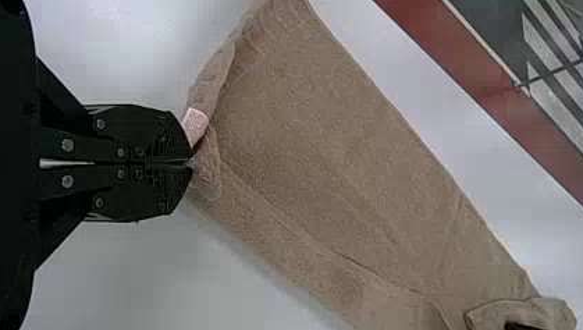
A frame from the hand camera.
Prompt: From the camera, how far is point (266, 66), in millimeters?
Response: 324

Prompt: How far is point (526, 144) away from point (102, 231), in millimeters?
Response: 3517

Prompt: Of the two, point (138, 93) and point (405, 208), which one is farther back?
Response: point (405, 208)

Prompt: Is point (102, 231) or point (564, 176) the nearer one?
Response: point (102, 231)

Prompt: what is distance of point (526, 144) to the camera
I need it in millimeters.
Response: 2812

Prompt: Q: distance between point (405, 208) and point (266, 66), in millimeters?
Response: 242

